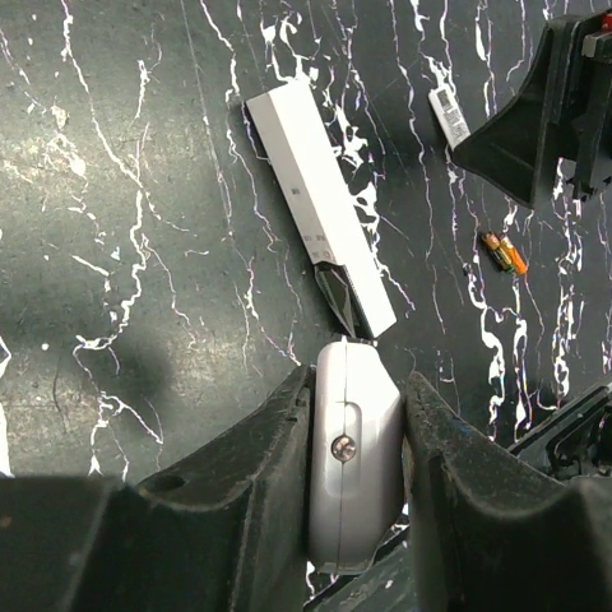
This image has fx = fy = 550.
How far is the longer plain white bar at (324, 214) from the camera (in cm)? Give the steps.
True span ~ 14.7 cm
Edge pixels: (274, 88), (371, 333)
Apparent span = sqrt((371 - 274)**2 + (333 - 88)**2) = 264 px
Distance from the camera = focal length * true span / apparent span = 550 * 14.7 / 264 = 30.6 cm
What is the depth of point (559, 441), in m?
0.542
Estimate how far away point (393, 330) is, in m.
0.386
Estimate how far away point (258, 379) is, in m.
0.317
